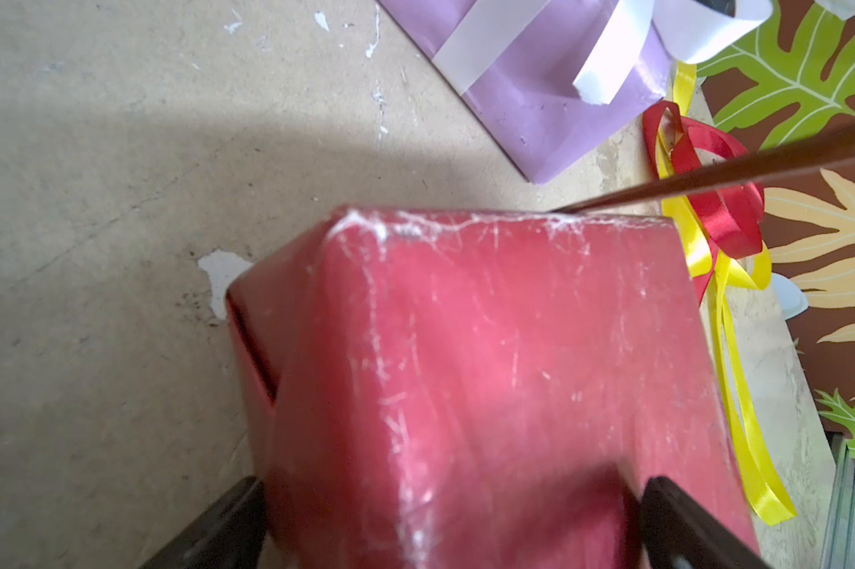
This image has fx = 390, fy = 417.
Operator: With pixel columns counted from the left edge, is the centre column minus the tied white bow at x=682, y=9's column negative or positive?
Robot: negative
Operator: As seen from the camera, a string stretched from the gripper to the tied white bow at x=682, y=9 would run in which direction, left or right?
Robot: right
